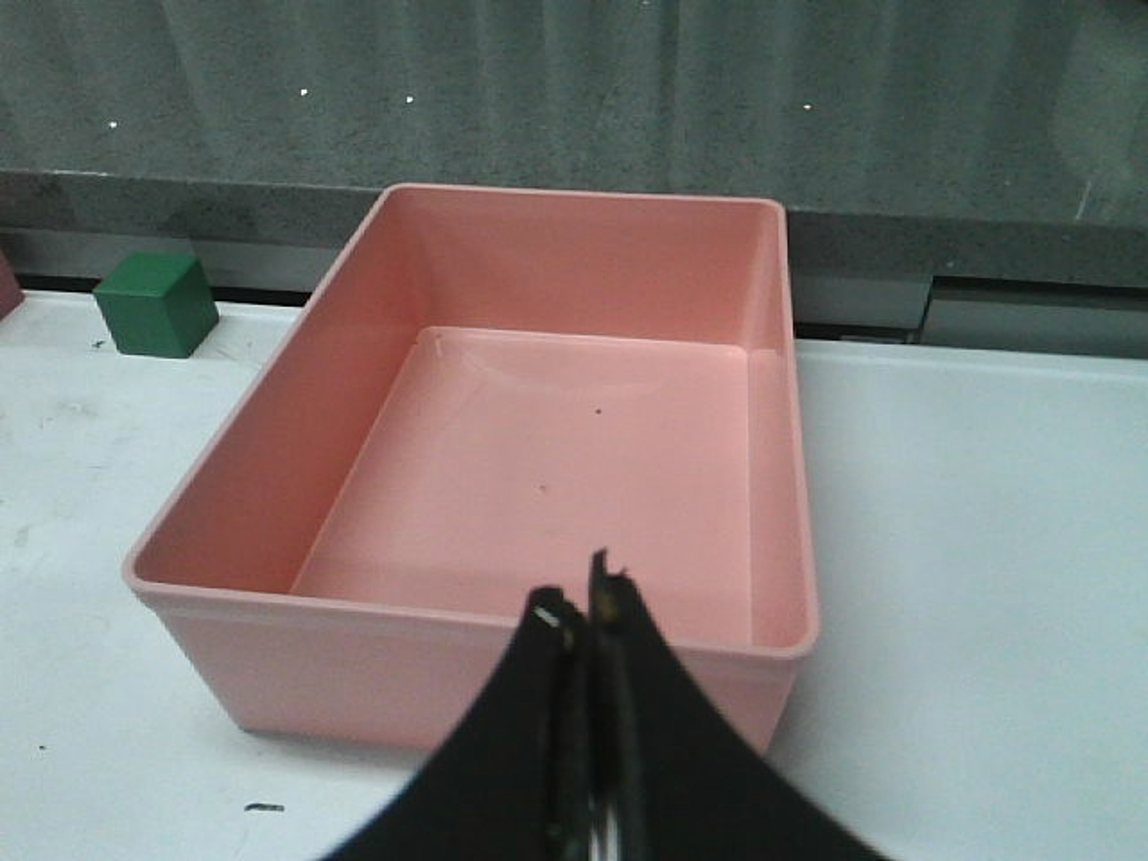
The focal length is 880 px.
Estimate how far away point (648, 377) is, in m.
0.553
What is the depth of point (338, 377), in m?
0.471
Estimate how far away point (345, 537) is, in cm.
45.5
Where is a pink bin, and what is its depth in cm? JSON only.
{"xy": [524, 381], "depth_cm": 55.2}
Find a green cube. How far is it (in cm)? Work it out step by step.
Location: (156, 305)
Edges: (139, 254), (173, 356)
Size in the image = sqrt((173 - 139)^2 + (356 - 254)^2) = 108 px
Actual size: about 7.1 cm
Distance from the camera = focal length * actual size / size in the image = 880 * 7.1 / 108 = 57.9 cm
